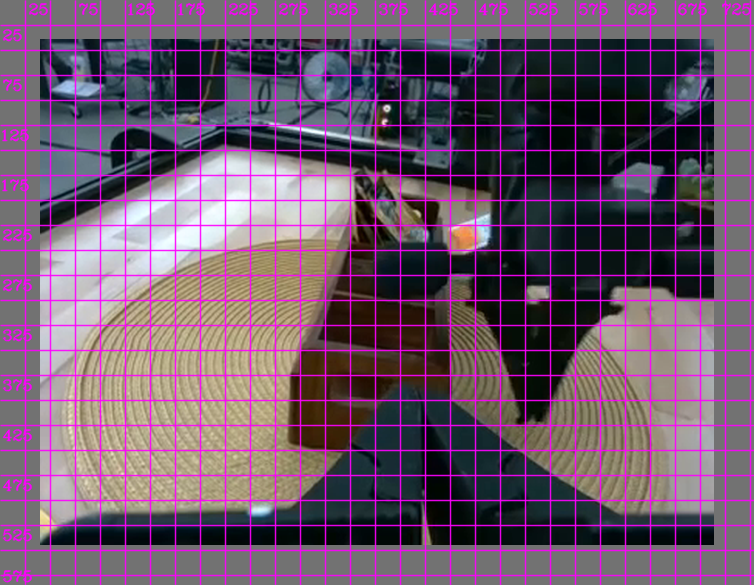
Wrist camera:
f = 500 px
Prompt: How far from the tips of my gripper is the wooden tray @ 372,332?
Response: 7.3 inches

